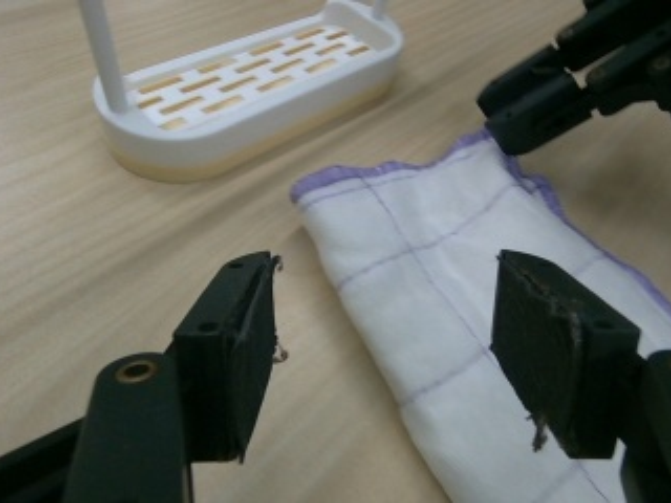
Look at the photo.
Need depth of the cloth at pixel (430,283) from the camera. In mm, please. 173
Which would the camera see as farther away: the spot at pixel (642,112) or the spot at pixel (19,273)? spot at pixel (642,112)
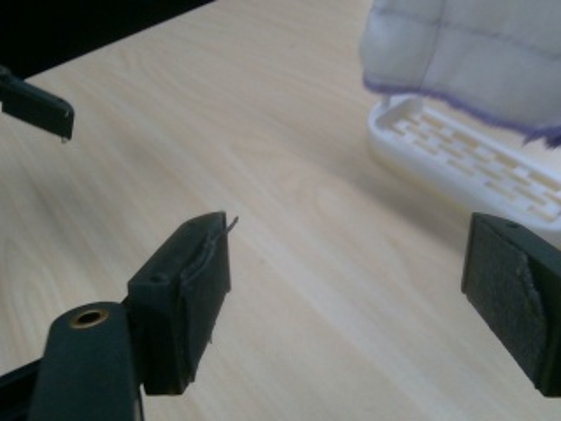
Need depth of the spot at pixel (407,355) from the camera. In mm, please. 200
Which would the camera see as farther away: the spot at pixel (200,120) or the cloth at pixel (509,57)? spot at pixel (200,120)
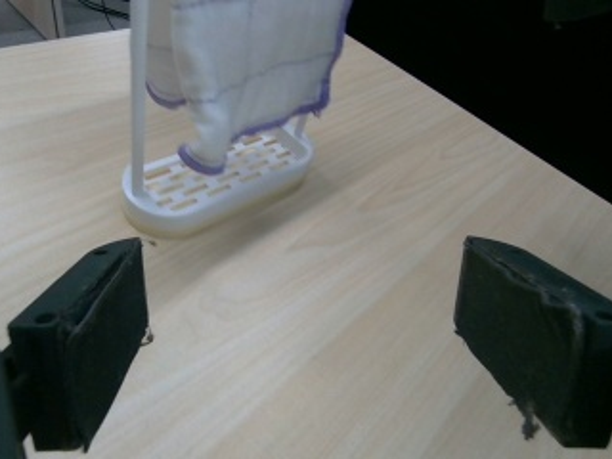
Need depth of the spot at pixel (184,138) from the camera. In mm, please. 360
Which would the camera see as farther away: the spot at pixel (173,360) or the spot at pixel (492,217)? spot at pixel (492,217)
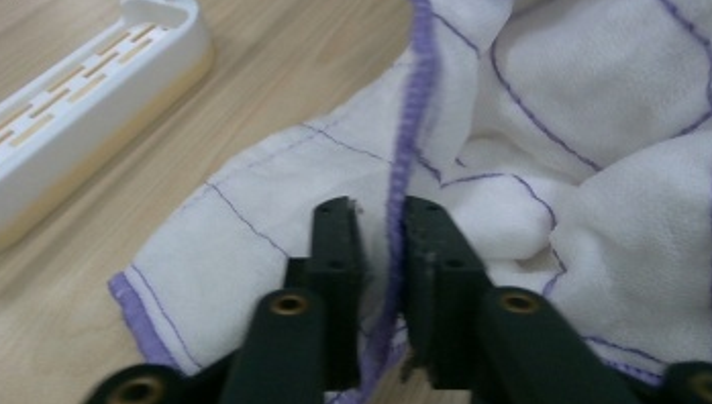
Need depth of the spot at pixel (164,192) from the camera. In mm, please. 177
Which would the camera see as farther away: the cloth at pixel (562,162) or the spot at pixel (100,17)? spot at pixel (100,17)
